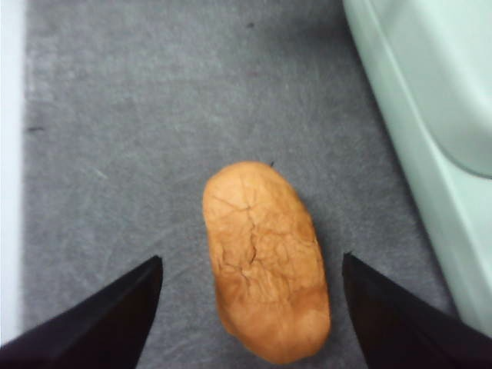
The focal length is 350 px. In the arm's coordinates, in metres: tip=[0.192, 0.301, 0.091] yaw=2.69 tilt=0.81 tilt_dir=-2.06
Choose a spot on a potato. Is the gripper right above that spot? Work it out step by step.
Potato: pixel (263, 260)
Spot straight below the gripper: (251, 276)
Gap right in the picture ≈ 0.005 m
Gap up in the picture ≈ 0.007 m
Picture right, in the arm's axes = (cos(yaw), sin(yaw)) = (cos(2.69), sin(2.69)) = (-0.900, 0.436)
Picture up, in the arm's axes = (-sin(yaw), cos(yaw)) = (-0.436, -0.900)
Move = gap right × picture right + gap up × picture up = 0.005 × (-0.900, 0.436) + 0.007 × (-0.436, -0.900) = (-0.008, -0.004) m
Goal = tip + move = (0.192, 0.301) + (-0.008, -0.004) = (0.184, 0.297) m
Distance to move = √((-0.008)² + (-0.004)²) = 0.009 m
Lined up (within 0.02 m)? 0.009 < 0.02, so yes
